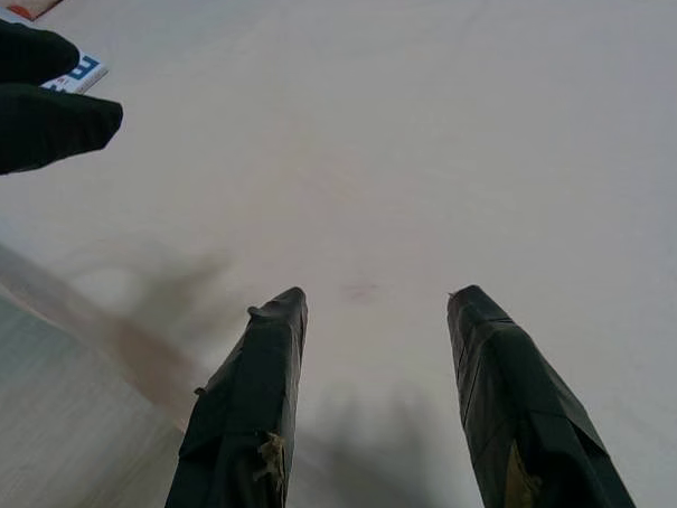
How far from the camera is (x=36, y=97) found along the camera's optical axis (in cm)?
14.9

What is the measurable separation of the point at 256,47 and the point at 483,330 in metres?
0.539

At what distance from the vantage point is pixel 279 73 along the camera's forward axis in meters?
0.495

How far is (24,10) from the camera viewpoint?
0.800 m

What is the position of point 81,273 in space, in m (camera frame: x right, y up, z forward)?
(-0.216, -0.016, 0.374)

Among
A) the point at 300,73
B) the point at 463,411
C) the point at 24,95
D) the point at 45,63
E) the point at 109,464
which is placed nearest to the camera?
the point at 463,411

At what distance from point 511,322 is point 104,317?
0.356 meters

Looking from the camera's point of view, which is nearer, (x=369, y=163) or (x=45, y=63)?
(x=45, y=63)

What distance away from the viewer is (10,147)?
14.5 centimetres

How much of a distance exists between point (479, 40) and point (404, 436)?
1.413 ft

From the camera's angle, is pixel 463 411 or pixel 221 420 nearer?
pixel 221 420

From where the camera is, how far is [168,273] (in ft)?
1.153

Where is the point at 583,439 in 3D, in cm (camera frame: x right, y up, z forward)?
(3.5, -2.6, 6.4)

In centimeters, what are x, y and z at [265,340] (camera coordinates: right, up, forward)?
(-1.2, -1.5, 7.6)

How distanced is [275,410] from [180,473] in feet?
0.049

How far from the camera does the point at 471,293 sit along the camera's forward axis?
10.1cm

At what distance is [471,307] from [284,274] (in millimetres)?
247

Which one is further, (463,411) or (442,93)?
(442,93)

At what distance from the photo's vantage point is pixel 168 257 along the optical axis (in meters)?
0.360

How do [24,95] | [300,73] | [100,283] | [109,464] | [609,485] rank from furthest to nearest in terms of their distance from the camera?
[109,464] → [300,73] → [100,283] → [24,95] → [609,485]

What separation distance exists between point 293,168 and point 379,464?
24.9 centimetres

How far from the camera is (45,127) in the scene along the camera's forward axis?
0.497 feet

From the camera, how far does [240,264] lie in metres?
0.343
